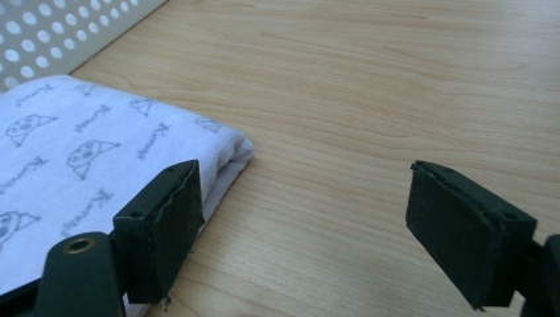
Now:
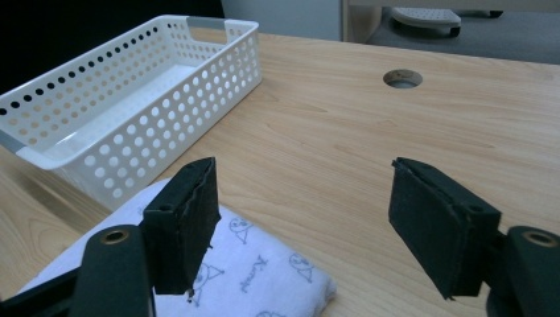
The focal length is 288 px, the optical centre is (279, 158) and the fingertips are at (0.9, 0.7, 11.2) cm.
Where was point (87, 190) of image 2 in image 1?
out of view
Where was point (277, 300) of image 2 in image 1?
[177, 156]
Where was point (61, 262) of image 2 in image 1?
out of view
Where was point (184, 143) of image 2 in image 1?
[87, 44]
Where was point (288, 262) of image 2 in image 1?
[194, 121]
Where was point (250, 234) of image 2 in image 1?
[153, 107]
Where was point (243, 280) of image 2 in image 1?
[141, 148]
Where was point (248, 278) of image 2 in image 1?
[147, 144]
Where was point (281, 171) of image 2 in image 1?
[201, 61]
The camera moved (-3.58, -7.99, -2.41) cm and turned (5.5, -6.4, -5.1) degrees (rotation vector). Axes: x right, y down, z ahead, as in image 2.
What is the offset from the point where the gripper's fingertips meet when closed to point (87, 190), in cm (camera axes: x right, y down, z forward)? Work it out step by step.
Match in image 1: out of view, so can't triangulate
Estimated depth ≈ 26.6 cm
Right of the camera ≈ -17.9 cm
Down from the camera ≈ 3.1 cm
From the fingertips = (right, down, depth) − fingertips = (-17.9, 3.1, 26.6) − (0.9, 0.7, 11.2) = (-18.8, 2.4, 15.4) cm
Would the fingertips close on that exact spot? no
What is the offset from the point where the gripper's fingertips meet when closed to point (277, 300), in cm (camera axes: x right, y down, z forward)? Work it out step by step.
Match in image 1: (177, 156)
Lens distortion: small
Without the rotation = (177, 156) rotated by (-5.5, 6.4, 5.1) degrees = (211, 176)
Disparity in y = 176 − 300 = -124 px
Pixels from centre = 176 − 158 = 18 px
Depth = (focal length × move down − pixels from centre × move ahead) ÷ disparity = (288 × (-7.99) − 18 × (-2.41)) ÷ (-124) = (-2301.12 − (-43.38)) ÷ (-124) = -2257.74 ÷ (-124) = 18.2 cm
Right of the camera = (x − centre x) × depth ÷ focal length = (277 − 279) × 18.2 ÷ 288 = -0.1 cm
Down from the camera = (y − centre y) × depth ÷ focal length = (300 − 158) × 18.2 ÷ 288 = 9.0 cm
From the fingertips = (right, down, depth) − fingertips = (-0.1, 9.0, 18.2) − (0.9, 0.7, 11.2) = (-1.0, 8.3, 7.0) cm
Would the fingertips close on that exact spot? no
